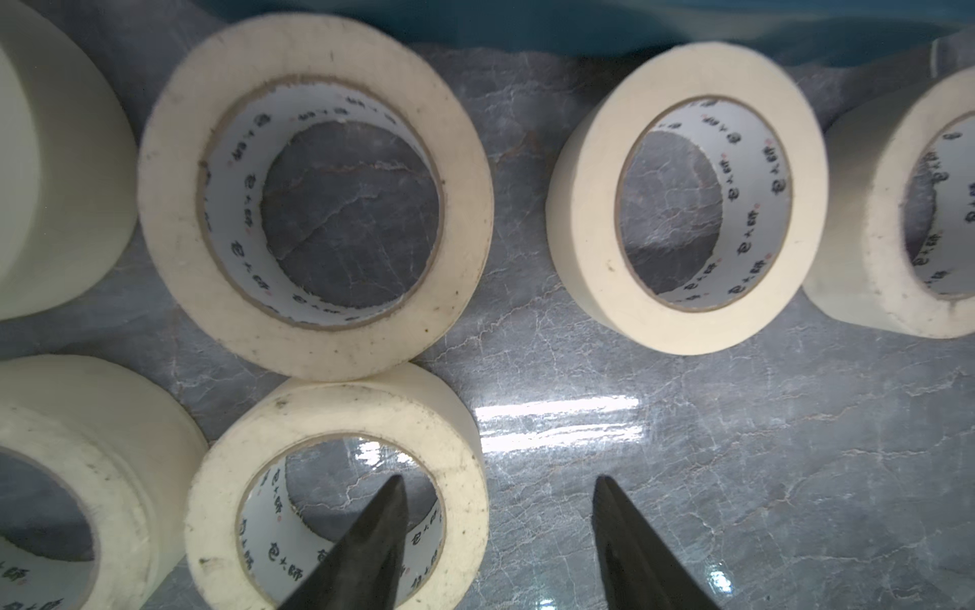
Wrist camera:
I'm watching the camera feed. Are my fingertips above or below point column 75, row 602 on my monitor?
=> above
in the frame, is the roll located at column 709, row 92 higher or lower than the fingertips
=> higher
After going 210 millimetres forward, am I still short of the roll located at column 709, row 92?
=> no
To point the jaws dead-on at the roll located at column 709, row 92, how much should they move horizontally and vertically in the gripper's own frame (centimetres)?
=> right 8.3 centimetres and up 9.6 centimetres
